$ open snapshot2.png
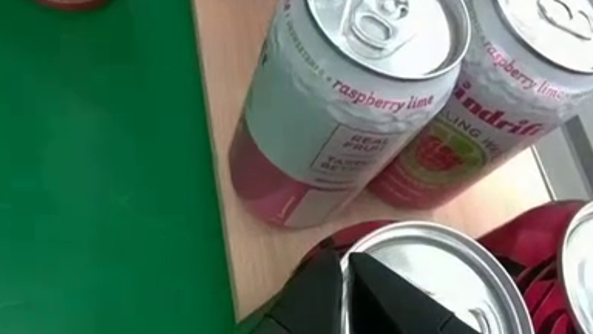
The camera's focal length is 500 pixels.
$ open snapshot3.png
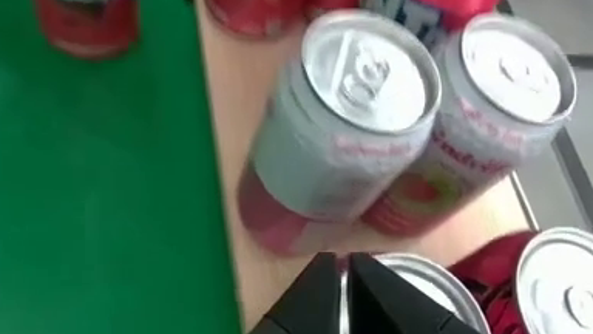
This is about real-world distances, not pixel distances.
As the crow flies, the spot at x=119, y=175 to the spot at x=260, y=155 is 13 cm.
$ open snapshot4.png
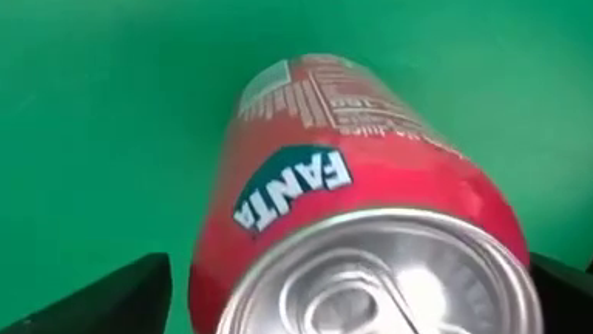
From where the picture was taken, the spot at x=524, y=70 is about 19 cm away.
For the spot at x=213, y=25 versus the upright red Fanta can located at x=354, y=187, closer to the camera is the upright red Fanta can located at x=354, y=187.
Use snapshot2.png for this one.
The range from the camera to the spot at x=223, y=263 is 27 cm.
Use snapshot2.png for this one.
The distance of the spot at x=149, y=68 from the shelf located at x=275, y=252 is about 15 cm.
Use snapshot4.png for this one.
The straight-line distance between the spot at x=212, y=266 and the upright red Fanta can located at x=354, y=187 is 3 cm.
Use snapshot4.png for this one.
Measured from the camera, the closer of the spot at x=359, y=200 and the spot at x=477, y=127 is the spot at x=359, y=200.
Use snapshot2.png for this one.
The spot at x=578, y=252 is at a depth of 13 cm.
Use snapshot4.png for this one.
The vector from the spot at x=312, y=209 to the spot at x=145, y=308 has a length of 4 cm.
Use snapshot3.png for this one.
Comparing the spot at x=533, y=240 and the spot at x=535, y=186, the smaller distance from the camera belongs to the spot at x=533, y=240.
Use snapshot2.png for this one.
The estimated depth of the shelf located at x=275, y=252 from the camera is 24 cm.
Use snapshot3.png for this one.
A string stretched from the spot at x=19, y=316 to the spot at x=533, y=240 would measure 25 cm.
